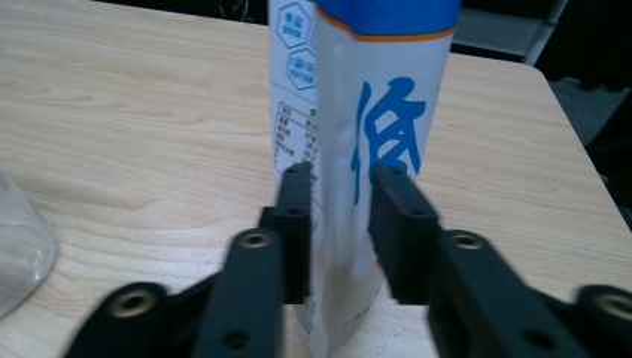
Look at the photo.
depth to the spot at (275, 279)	5.9 centimeters
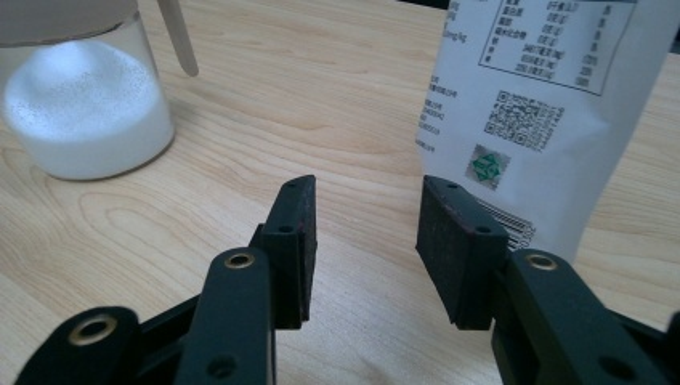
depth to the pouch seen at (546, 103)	10.7 centimeters
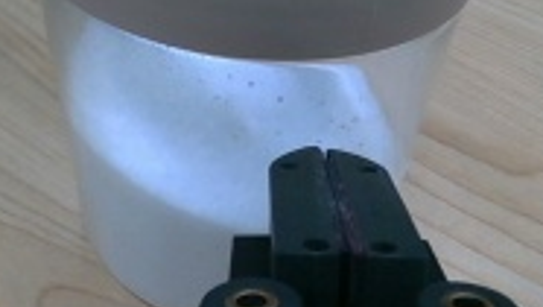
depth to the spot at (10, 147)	17.7 centimeters
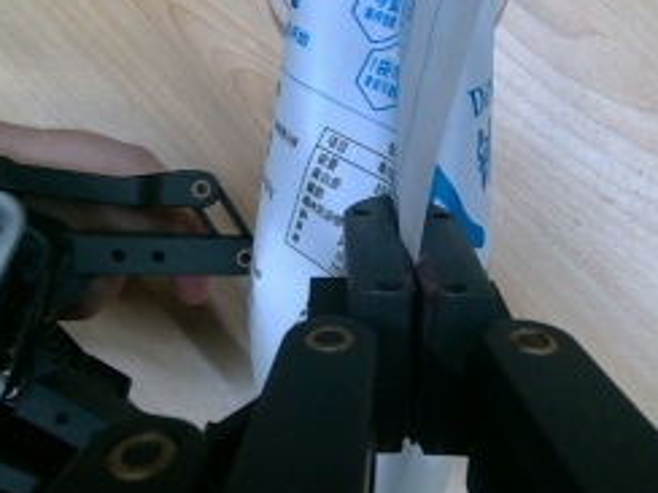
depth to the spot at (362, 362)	6.9 centimeters
